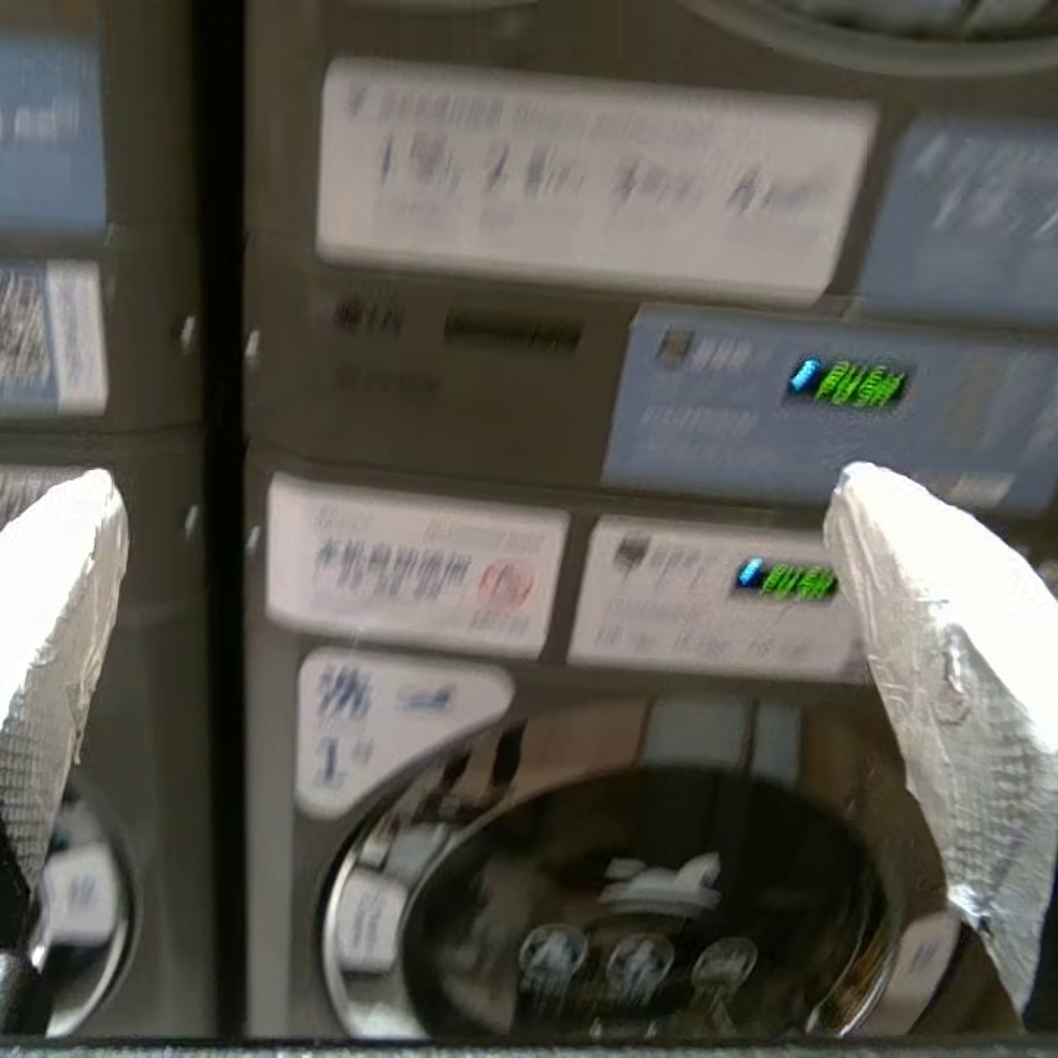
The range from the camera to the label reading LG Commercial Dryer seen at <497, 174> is 51.2cm.
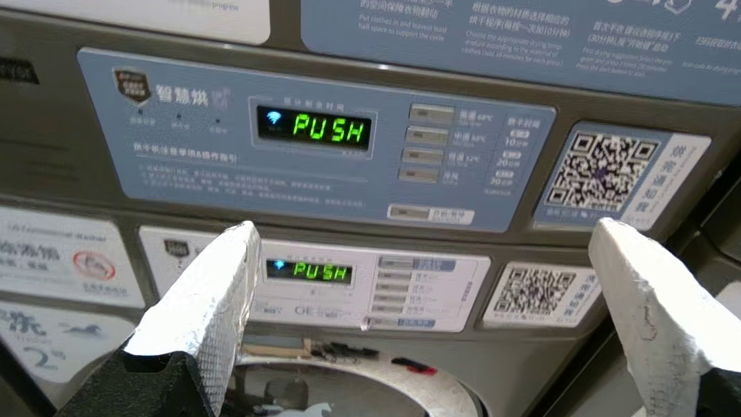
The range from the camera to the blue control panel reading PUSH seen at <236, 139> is 28.3cm.
